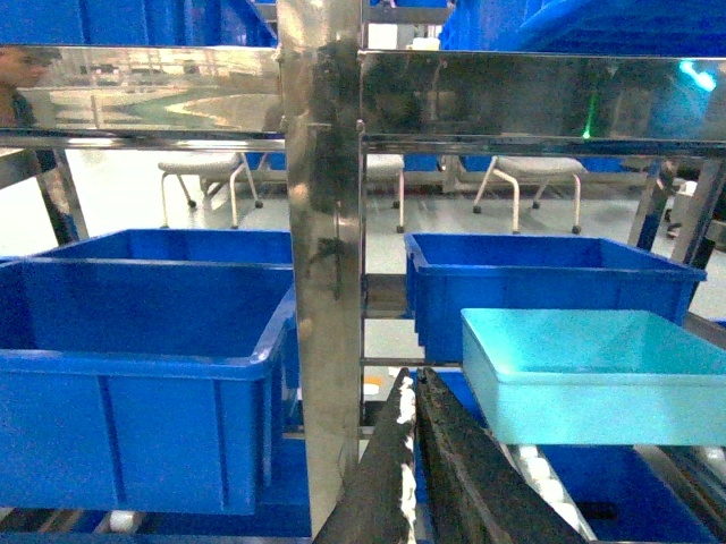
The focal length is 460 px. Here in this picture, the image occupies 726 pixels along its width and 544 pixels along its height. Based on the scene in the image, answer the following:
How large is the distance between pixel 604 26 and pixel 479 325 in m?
0.589

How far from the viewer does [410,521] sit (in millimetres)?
69

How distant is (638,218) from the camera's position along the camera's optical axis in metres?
1.048

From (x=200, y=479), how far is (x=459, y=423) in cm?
42.5

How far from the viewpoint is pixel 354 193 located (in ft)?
0.765

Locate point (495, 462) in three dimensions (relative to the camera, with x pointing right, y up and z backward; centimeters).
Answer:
(1.9, -2.8, -7.1)

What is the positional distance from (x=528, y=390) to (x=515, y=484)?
1.668 ft

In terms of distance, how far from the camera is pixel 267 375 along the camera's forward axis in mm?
402

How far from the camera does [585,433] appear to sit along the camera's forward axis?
0.559m

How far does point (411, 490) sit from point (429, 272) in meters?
0.694

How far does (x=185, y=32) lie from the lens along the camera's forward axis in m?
0.461

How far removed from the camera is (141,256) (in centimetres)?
108.0

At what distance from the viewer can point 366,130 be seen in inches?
8.65

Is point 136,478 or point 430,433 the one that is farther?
point 136,478

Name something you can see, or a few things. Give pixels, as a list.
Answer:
- square steel post (322, 283)

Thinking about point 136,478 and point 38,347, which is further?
point 38,347

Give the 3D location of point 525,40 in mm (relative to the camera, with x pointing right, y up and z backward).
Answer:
(86, 134, -254)

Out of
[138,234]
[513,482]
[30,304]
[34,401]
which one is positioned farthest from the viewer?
[138,234]
